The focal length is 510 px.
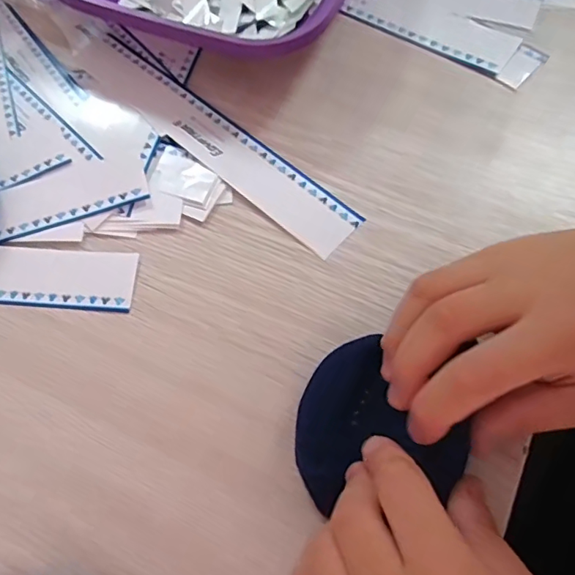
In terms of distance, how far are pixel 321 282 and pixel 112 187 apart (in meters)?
0.131

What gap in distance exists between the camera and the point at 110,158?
0.292 metres

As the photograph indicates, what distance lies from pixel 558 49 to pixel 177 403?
315 mm

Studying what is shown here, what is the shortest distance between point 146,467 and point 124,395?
0.121 ft

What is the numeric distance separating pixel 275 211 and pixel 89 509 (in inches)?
7.08

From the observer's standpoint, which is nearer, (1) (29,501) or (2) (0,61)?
(1) (29,501)

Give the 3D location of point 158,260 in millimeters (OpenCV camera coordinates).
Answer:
(-72, -14, 272)

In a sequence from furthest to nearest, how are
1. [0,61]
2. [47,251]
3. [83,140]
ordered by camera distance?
1. [0,61]
2. [83,140]
3. [47,251]

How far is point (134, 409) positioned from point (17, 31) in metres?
0.290

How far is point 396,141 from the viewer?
0.313 metres

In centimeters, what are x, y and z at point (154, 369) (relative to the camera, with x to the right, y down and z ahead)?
(-6.8, 4.2, 24.5)

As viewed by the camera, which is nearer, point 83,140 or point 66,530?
point 66,530

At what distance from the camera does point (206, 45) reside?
0.954 feet

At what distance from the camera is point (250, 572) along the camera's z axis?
0.695 ft

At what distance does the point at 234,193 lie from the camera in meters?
0.291

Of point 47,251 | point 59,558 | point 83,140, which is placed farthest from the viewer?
point 83,140

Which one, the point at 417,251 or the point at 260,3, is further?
the point at 260,3

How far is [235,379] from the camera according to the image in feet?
0.804

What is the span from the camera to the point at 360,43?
349 millimetres

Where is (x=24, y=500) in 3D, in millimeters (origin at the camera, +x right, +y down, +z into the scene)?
(-123, 99, 215)

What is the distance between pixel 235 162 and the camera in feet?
0.977

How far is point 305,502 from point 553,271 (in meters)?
0.136

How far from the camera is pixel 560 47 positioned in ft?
1.146
